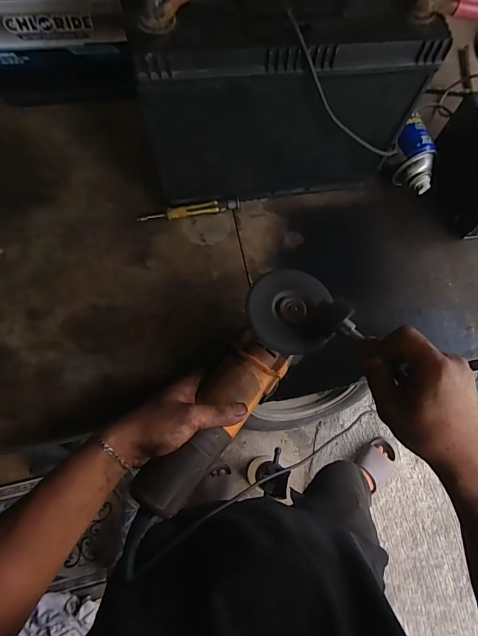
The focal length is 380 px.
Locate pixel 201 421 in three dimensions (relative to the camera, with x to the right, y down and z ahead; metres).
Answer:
(-0.034, 0.098, 0.342)

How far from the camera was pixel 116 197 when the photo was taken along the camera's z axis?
21.15 inches

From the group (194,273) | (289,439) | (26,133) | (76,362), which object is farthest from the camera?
(289,439)

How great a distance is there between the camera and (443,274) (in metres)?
0.533

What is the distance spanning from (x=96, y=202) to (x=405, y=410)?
46.2 centimetres

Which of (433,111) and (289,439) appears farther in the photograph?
(289,439)

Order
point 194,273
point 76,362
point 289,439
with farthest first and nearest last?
point 289,439 → point 194,273 → point 76,362

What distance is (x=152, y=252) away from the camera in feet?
1.686

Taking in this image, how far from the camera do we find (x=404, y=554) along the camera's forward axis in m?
1.181

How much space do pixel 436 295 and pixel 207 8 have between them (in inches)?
16.22

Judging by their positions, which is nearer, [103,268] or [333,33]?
[333,33]

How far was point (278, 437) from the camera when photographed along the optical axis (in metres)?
1.372

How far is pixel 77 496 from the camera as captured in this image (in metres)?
0.317

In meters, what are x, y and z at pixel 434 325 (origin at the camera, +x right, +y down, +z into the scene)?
(0.266, 0.013, 0.501)

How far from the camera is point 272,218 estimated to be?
54.4cm

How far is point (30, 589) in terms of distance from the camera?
0.286m

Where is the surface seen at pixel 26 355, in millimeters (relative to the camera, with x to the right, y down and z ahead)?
(-249, 47, 451)

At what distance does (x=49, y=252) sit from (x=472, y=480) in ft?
1.732

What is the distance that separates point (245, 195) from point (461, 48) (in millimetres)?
480

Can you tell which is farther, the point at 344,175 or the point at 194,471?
the point at 344,175

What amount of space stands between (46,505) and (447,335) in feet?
1.655

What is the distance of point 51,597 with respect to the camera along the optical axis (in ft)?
3.735

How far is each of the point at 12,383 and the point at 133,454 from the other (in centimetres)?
19.6
